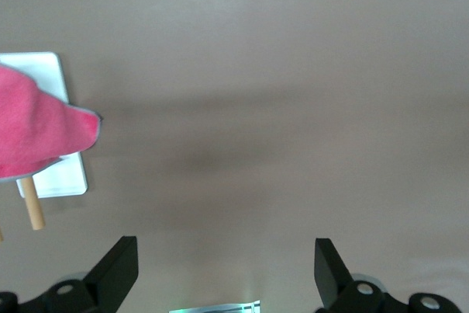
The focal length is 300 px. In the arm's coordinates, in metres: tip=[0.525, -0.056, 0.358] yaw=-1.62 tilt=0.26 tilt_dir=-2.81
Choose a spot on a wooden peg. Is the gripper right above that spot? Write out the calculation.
Wooden peg: at (31, 208)
Spot straight below the gripper: (218, 99)
Offset right in the picture ~ -0.266 m
Offset up in the picture ~ -0.119 m
Picture right, in the arm's axes = (cos(yaw), sin(yaw)) = (cos(-1.62), sin(-1.62)) = (-0.049, -0.999)
Picture up, in the arm's axes = (-sin(yaw), cos(yaw)) = (0.999, -0.049)
Move = offset right * picture right + offset up * picture up = -0.266 * (-0.049, -0.999) + (-0.119) * (0.999, -0.049) = (-0.106, 0.272) m
Goal = tip + move = (0.525, -0.056) + (-0.106, 0.272) = (0.419, 0.216) m
Distance to move = sqrt((-0.106)**2 + 0.272**2) = 0.292 m
Lined up (within 0.02 m)? 0.292 >= 0.02, so no
